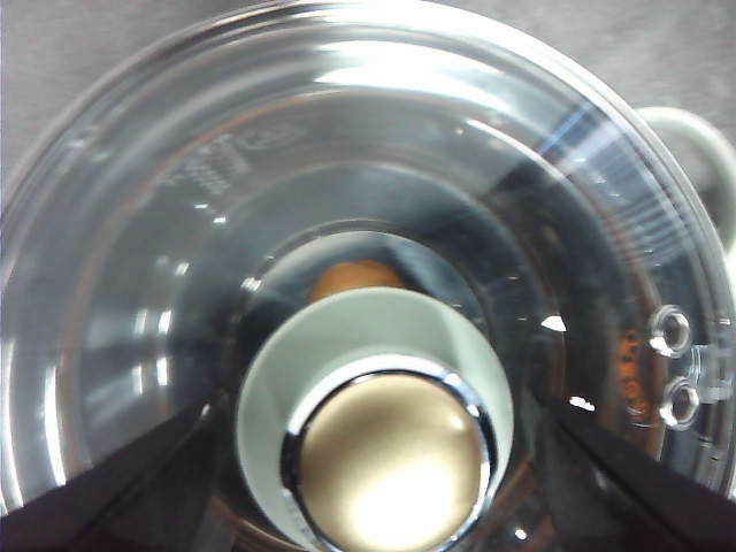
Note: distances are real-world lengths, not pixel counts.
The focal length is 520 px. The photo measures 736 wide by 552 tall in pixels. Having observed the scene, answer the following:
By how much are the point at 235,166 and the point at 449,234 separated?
11.2 centimetres

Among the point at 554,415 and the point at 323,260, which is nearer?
the point at 554,415

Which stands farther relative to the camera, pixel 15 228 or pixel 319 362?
pixel 15 228

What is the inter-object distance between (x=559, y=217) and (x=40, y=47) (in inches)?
11.68

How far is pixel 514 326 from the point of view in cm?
26.3

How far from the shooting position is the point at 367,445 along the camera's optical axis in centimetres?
10.5

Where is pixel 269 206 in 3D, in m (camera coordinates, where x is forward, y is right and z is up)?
(0.239, -0.052, 0.031)

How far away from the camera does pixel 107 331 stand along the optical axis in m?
0.19

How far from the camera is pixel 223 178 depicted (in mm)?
202

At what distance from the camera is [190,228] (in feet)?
0.68

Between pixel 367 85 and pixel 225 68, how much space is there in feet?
0.14

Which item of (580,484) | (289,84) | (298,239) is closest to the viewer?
(580,484)

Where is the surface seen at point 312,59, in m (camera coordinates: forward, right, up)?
(0.158, -0.021, 0.065)

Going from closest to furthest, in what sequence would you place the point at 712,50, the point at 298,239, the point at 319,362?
the point at 319,362
the point at 298,239
the point at 712,50

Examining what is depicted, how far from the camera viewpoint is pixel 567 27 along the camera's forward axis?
31.6 centimetres

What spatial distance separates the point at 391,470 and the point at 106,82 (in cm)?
13.6

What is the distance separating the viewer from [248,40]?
0.15m

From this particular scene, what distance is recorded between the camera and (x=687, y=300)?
0.563 feet

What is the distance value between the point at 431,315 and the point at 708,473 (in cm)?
12.0

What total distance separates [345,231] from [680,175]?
0.15m

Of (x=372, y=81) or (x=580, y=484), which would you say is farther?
(x=372, y=81)

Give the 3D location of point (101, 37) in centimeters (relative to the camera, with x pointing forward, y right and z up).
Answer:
(29.7, -15.9, 13.5)

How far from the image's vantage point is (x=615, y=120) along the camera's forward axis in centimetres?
16.2
